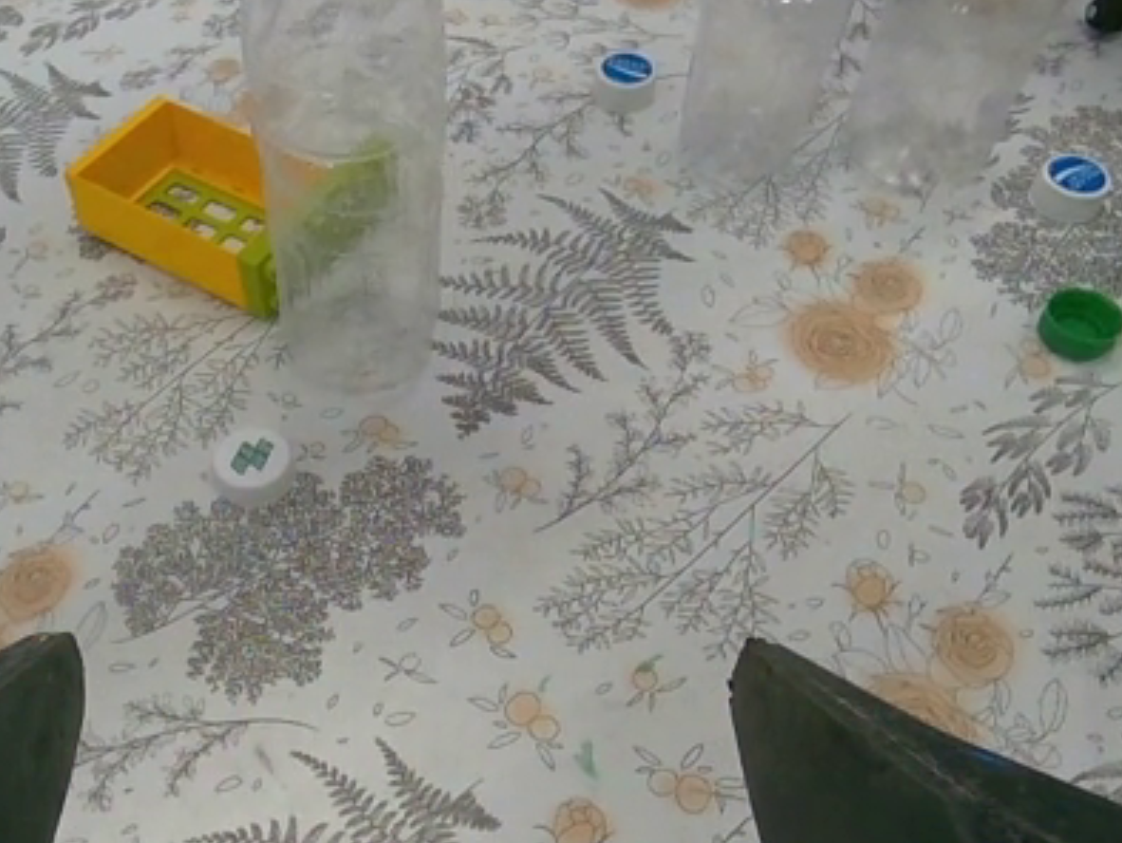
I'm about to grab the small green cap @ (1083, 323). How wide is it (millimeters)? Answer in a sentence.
The small green cap @ (1083, 323) measures 30 mm across.

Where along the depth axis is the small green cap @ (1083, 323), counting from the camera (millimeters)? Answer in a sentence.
From the lens, the small green cap @ (1083, 323) is about 458 mm away.

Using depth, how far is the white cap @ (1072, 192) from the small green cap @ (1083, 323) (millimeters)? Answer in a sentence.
Measured in 3D, the distance from the white cap @ (1072, 192) to the small green cap @ (1083, 323) is 70 mm.

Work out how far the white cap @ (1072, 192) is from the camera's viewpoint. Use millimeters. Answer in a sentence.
In this image, the depth of the white cap @ (1072, 192) is roughly 486 mm.

